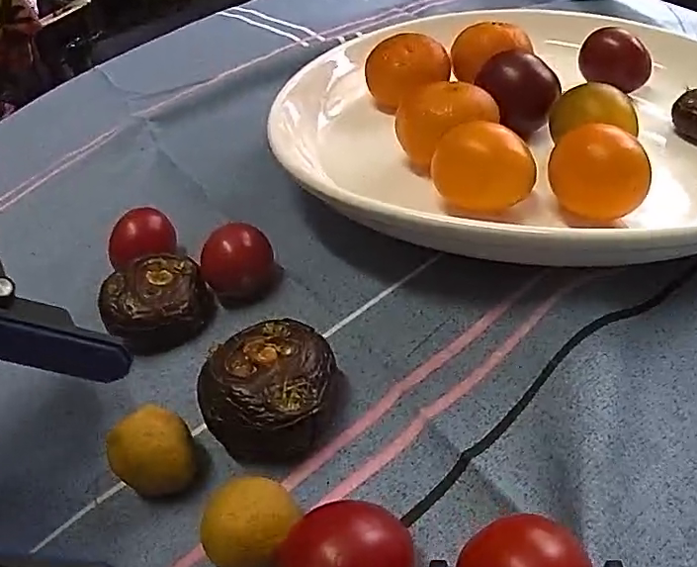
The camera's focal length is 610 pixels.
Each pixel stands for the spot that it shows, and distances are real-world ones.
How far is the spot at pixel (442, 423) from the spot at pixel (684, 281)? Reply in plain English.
About 10.5cm.
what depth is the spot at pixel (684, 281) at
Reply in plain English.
Roughly 19.6cm from the viewpoint.
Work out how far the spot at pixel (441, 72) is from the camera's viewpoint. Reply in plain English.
The depth is 29.9cm.
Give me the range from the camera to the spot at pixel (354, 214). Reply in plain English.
Roughly 21.1cm from the viewpoint.
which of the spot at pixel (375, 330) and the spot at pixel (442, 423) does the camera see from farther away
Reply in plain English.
That would be the spot at pixel (375, 330).
